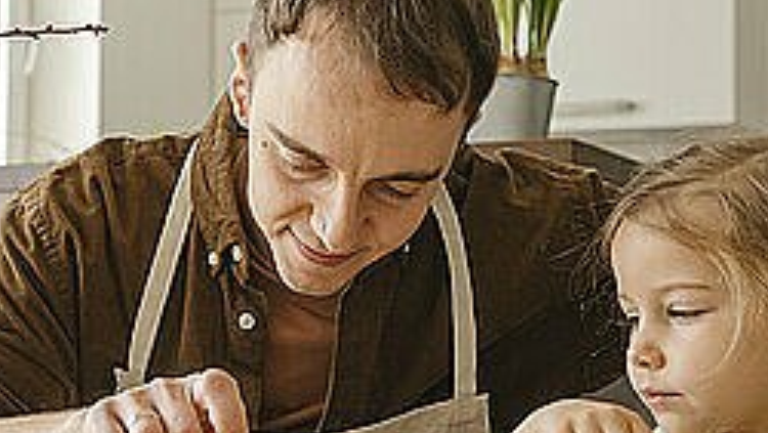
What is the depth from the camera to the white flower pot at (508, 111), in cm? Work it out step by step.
Opposite edges: (470, 132), (551, 132)
Actual size parallel to the image plane ~ 9.9 cm
Size in the image = 551 - 470 = 81 px
Focal length ~ 1780 px
Distance from the camera = focal length * actual size / size in the image = 1780 * 9.9 / 81 = 217.6 cm
